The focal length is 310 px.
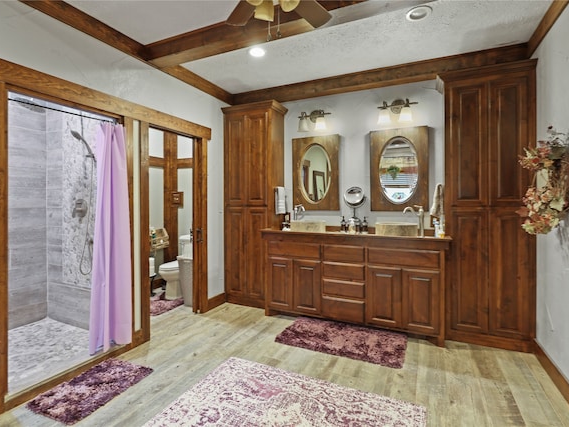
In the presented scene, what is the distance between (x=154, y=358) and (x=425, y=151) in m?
3.40

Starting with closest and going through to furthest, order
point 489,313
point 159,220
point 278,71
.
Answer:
point 489,313 < point 278,71 < point 159,220

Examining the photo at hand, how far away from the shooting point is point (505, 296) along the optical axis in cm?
278

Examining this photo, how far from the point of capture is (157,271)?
16.2 ft

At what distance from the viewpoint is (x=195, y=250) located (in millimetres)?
3787

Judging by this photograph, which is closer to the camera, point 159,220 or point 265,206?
point 265,206

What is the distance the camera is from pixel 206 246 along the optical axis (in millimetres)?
3822

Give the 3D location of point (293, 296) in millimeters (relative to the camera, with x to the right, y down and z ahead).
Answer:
(107, 961, 3555)

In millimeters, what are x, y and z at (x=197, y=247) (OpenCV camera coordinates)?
(-1064, 418, 3790)

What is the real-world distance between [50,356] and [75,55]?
2521mm

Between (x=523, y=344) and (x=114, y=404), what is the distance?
334 centimetres

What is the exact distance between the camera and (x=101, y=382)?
2296 millimetres

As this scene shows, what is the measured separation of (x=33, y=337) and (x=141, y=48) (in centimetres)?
301

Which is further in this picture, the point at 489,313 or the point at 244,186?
the point at 244,186

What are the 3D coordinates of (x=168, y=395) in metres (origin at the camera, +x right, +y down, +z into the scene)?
(-0.80, 1.27, 2.15)

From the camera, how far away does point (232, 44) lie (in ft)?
8.53

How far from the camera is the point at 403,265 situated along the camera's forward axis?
9.89 feet

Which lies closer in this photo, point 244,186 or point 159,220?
point 244,186

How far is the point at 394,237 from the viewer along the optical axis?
9.92ft

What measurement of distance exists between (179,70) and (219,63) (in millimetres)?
452

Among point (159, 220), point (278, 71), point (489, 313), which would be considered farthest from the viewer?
point (159, 220)

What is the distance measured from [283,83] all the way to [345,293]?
2.59 metres

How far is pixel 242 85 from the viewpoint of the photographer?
3.87 m
